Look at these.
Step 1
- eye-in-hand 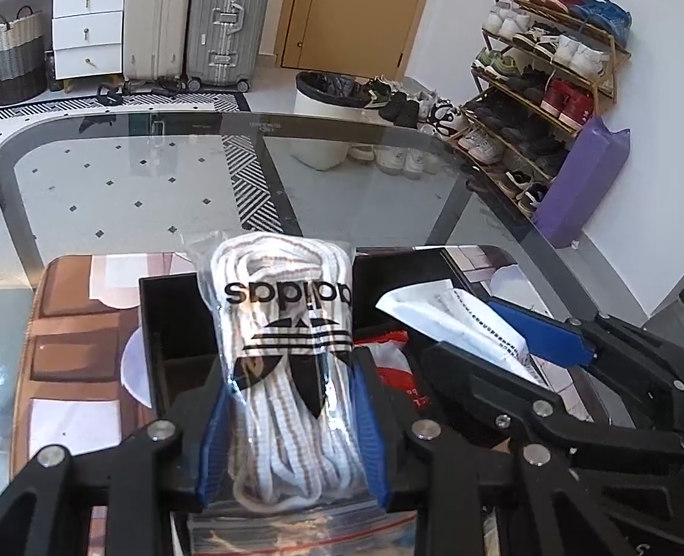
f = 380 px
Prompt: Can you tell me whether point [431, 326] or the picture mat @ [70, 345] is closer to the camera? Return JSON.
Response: {"result": "point [431, 326]"}

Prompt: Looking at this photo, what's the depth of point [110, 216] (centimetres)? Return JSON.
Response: {"result_cm": 26.8}

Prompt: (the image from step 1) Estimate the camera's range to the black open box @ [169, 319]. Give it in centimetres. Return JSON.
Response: {"result_cm": 16.7}

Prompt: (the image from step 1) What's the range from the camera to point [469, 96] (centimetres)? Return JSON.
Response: {"result_cm": 188.5}

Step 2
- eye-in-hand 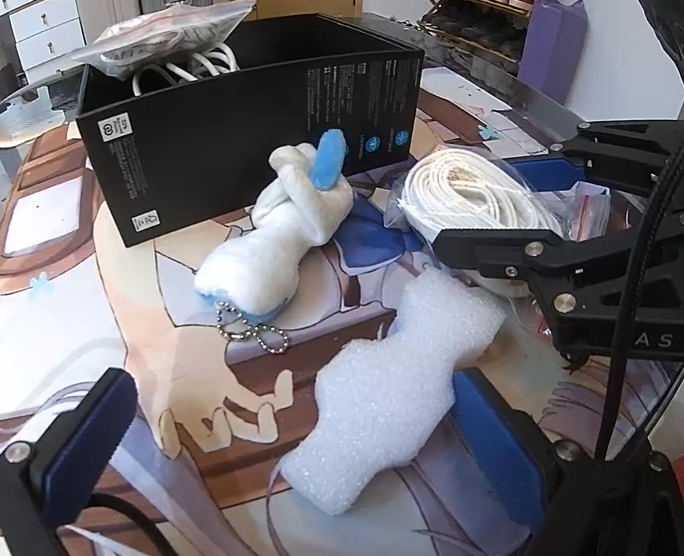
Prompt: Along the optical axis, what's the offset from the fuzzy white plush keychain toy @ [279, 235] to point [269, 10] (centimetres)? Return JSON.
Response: {"result_cm": 175.0}

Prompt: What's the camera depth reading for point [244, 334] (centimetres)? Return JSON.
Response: {"result_cm": 14.0}

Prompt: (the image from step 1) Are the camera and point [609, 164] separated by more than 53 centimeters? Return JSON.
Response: {"result": true}

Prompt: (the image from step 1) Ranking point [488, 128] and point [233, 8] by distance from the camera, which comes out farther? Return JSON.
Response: {"result": "point [488, 128]"}

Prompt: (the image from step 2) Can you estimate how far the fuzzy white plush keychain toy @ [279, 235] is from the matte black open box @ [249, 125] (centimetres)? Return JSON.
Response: {"result_cm": 5.4}

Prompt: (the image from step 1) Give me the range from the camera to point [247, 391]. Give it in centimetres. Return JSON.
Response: {"result_cm": 9.6}

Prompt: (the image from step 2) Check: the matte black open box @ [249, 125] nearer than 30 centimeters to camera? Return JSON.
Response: {"result": true}

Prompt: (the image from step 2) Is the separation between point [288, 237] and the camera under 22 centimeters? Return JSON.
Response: {"result": true}

